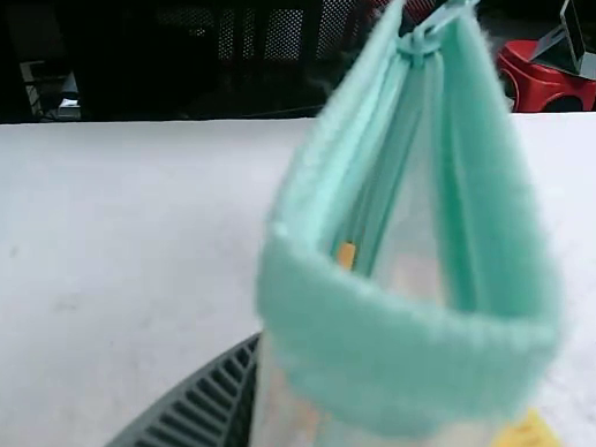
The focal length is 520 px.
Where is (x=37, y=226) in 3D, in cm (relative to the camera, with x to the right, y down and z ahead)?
(-18.5, 0.2, 37.4)

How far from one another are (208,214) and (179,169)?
0.213 ft

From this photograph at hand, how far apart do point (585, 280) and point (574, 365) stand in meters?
0.078

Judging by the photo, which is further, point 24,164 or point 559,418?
point 24,164

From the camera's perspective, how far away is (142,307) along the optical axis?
1.058 ft

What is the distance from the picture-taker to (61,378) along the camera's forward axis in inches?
11.11

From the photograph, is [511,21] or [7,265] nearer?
[7,265]

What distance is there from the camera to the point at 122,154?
0.447m

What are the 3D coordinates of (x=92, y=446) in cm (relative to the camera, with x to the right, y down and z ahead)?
(-10.1, 11.0, 25.5)

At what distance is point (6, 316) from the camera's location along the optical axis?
312 millimetres

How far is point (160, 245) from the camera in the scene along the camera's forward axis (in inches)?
14.38

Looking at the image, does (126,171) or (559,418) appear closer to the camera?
(559,418)

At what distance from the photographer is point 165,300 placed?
12.89 inches

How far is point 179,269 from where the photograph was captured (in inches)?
13.73

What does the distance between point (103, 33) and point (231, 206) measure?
35.9cm

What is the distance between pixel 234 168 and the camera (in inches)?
17.33

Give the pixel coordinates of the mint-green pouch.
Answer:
(412, 355)

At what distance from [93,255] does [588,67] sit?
1.648 metres
